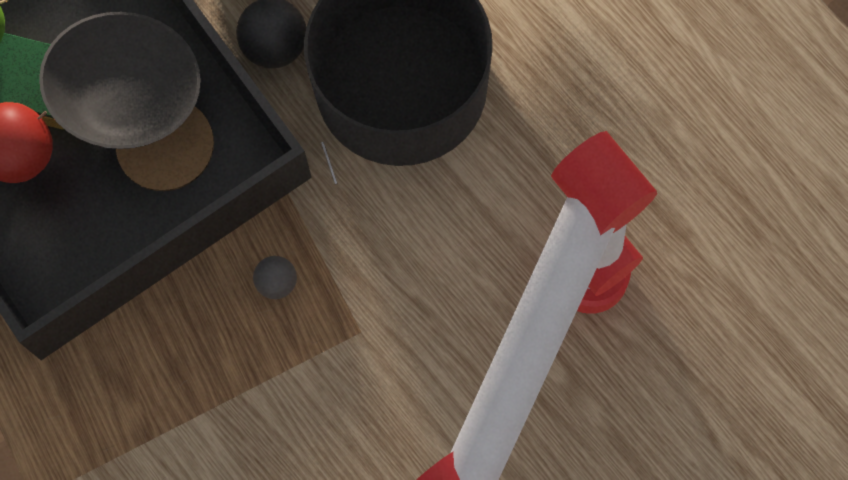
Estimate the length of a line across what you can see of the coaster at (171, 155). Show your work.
True span ≈ 8.7 cm
Edge pixels: (131, 178), (212, 133)
Apparent span = √((212 − 131)² + (178 − 133)²) = 93 px
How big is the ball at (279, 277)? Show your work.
True span ≈ 3.9 cm
Edge pixels: (253, 277), (296, 277)
Apparent span = 296 − 253 = 43 px
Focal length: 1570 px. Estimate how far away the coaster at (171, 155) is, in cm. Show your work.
Depth = focal length × true span ÷ apparent span = 1570 × 8.7 ÷ 93 = 146.9 cm
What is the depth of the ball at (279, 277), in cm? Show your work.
Depth = focal length × true span ÷ apparent span = 1570 × 3.9 ÷ 43 = 142.4 cm
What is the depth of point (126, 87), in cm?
147.3
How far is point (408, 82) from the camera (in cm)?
150.0
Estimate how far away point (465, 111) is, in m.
1.407
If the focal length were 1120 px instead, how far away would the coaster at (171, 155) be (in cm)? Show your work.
Depth = focal length × true span ÷ apparent span = 1120 × 8.7 ÷ 93 = 104.8 cm
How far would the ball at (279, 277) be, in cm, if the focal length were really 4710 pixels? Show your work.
Depth = focal length × true span ÷ apparent span = 4710 × 3.9 ÷ 43 = 427.2 cm
